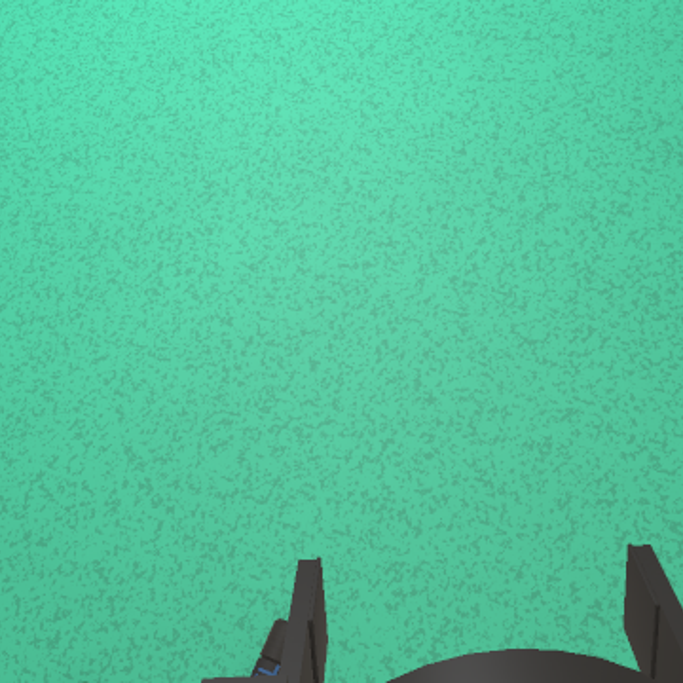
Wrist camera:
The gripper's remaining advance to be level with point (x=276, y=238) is 19.4 centimetres.
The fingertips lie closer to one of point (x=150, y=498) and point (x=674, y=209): point (x=150, y=498).
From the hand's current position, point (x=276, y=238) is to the left.
